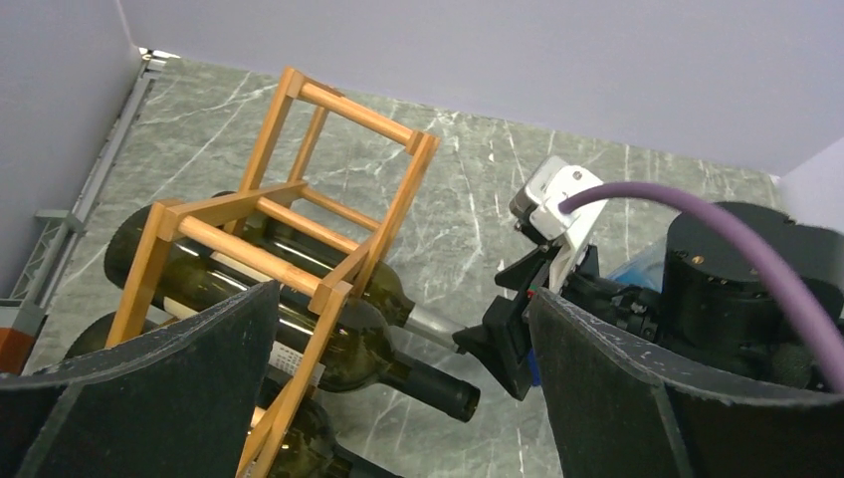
**By how much, and which way, is the light wooden wine rack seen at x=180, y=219 off to the side of the gripper? (in inches) No need to be exact. Answer in a sentence.**
It comes to 6 inches left.

**If I wanted my jaws lined up with the dark labelled bottle seen at x=312, y=455, how far would I slide sideways? (in inches) No need to be exact. Tell me briefly.**
3 inches left, approximately.

**How much more must the gripper move forward for its fingers to be level with the light wooden wine rack? (in inches) No need to be exact. Tell me briefly.**
Close to 4 inches.

